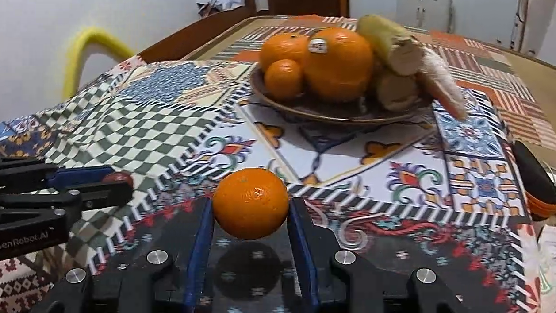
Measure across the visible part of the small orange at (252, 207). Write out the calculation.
Real span: about 3.1 cm
Opposite edges: (234, 171), (267, 235)
Apparent span = sqrt((267 - 234)^2 + (235 - 171)^2) = 72 px
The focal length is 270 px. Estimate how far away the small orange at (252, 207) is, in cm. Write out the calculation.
Distance from the camera = focal length * real span / apparent span = 270 * 3.1 / 72 = 11.6 cm
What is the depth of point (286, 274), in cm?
12.9
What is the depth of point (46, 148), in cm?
27.3
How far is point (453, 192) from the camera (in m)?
0.149
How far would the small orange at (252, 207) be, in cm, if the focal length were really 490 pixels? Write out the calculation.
Distance from the camera = focal length * real span / apparent span = 490 * 3.1 / 72 = 21.1 cm
